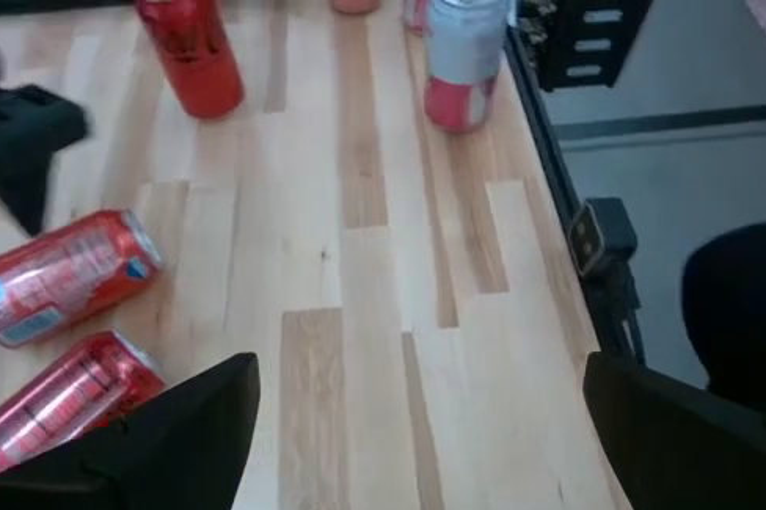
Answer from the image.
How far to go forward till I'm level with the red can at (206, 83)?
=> Roughly 0.405 m ahead of the tips.
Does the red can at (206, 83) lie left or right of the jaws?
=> Pretty sure it's left.
